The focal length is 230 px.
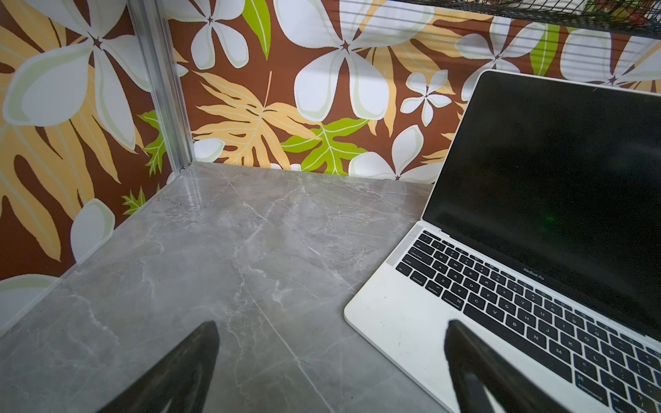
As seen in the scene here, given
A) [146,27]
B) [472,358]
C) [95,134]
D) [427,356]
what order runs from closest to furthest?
[472,358] → [427,356] → [95,134] → [146,27]

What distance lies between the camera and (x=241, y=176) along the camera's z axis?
1.464 ft

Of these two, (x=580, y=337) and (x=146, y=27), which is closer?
(x=580, y=337)

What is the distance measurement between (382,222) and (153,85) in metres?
0.459

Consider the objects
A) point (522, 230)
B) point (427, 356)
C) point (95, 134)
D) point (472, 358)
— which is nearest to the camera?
point (472, 358)

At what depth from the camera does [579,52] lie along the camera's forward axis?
16.19 inches

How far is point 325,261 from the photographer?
0.296m

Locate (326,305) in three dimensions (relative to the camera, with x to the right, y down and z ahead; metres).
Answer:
(-0.003, 0.101, 0.249)

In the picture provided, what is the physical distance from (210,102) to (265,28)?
0.168m

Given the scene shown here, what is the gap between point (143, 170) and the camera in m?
0.407

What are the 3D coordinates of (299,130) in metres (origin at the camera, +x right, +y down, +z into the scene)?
(-0.062, -0.144, 0.484)

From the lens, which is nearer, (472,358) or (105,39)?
(472,358)

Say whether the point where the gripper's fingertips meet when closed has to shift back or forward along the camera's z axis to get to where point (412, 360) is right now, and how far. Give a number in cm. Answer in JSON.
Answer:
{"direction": "forward", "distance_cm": 11.3}

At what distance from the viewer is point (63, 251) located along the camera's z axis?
284mm

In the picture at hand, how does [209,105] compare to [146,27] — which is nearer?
[146,27]

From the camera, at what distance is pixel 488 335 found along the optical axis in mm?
231

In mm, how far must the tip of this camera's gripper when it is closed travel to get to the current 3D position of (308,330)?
146

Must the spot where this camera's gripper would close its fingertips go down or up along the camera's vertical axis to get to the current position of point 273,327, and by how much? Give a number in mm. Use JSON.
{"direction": "down", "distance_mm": 61}

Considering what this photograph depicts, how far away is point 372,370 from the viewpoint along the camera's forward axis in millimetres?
203

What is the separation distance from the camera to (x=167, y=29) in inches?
15.51

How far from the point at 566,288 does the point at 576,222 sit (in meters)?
0.079

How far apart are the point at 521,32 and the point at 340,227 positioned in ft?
1.450

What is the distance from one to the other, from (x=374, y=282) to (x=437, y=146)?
0.354 meters

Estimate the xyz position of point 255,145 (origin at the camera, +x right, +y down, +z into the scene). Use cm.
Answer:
(-15.8, -11.9, 50.1)

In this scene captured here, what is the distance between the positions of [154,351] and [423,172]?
0.528 metres

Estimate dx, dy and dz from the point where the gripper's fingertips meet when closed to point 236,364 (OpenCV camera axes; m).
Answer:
(-0.078, 0.076, 0.101)

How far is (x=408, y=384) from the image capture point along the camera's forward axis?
19.6 centimetres
